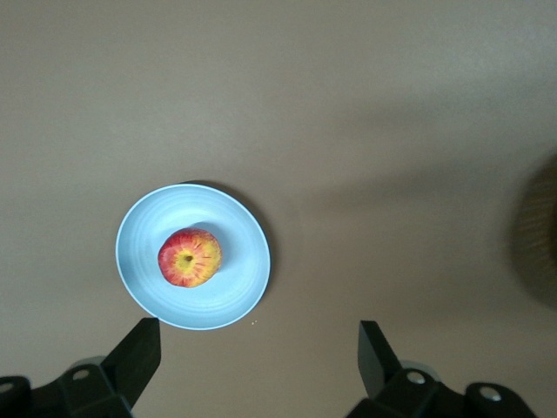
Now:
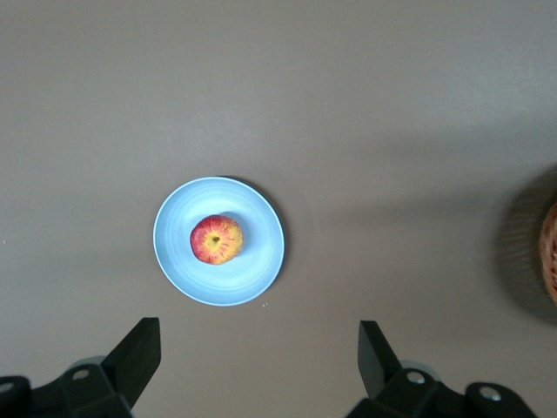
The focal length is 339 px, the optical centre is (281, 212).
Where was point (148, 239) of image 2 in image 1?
[112, 261]
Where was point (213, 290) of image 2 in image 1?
[193, 312]
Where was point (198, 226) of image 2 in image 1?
[166, 245]
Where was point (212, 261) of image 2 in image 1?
[187, 284]
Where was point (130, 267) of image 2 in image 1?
[96, 294]
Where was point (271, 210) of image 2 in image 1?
[251, 216]
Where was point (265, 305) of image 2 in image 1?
[254, 323]
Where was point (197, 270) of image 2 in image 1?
[173, 291]
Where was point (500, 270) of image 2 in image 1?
[516, 263]
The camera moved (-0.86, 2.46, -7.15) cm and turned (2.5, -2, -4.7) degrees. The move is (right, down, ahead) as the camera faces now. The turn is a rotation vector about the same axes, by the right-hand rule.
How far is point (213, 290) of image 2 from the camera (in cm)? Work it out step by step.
In image 1: (193, 312)
Lens distortion: small
Corrected for the turn = (193, 312) rotated by (-2.5, 2, 4.7) degrees = (196, 320)
Shift in y = 320 − 290 = 30 px
Pixels from centre = 320 − 212 = 108 px
Depth = (focal length × move down − pixels from centre × move ahead) / shift = (339 × 2.46 − 108 × (-7.15)) / 30 = (833.94 − (-772.2)) / 30 = 1606.14 / 30 = 53.5 cm
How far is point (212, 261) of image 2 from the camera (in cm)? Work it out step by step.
In image 1: (187, 284)
Lens distortion: small
Corrected for the turn = (187, 284) rotated by (-2.5, 2, 4.7) degrees = (193, 291)
Shift in y = 291 − 261 = 30 px
Pixels from centre = 291 − 212 = 79 px
Depth = (focal length × move down − pixels from centre × move ahead) / shift = (339 × 2.46 − 79 × (-7.15)) / 30 = (833.94 − (-564.85)) / 30 = 1398.79 / 30 = 46.6 cm
